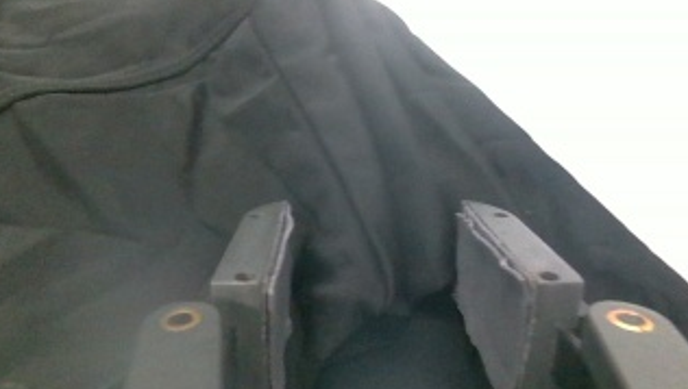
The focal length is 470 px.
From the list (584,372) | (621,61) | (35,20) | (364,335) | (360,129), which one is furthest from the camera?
(35,20)

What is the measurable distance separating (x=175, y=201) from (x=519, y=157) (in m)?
0.095

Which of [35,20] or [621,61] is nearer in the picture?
[621,61]

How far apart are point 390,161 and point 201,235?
5.7 centimetres

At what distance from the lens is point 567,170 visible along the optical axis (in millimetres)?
110

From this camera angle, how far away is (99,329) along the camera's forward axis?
0.383 ft

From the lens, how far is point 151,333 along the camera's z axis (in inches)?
2.47

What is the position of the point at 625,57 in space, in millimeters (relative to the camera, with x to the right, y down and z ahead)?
(86, -42, 147)

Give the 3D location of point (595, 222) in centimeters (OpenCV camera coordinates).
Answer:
(5.4, 0.6, 10.2)

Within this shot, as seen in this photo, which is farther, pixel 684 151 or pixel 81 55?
pixel 81 55

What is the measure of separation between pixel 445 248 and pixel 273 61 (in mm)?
79

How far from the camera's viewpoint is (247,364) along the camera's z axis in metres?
0.072

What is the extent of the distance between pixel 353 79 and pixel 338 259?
0.056 metres

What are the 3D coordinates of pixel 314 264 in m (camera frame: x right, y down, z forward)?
(-0.007, 0.015, 0.104)

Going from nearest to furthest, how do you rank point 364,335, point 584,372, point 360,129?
point 584,372 → point 364,335 → point 360,129

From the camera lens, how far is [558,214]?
106mm

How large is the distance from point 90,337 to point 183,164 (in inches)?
2.15

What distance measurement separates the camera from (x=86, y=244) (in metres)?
0.135

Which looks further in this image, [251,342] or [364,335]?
[364,335]

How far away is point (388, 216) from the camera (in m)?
0.108

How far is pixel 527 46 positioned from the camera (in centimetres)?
15.4

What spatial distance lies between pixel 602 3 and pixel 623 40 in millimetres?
18

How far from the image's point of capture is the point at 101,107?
15.6cm
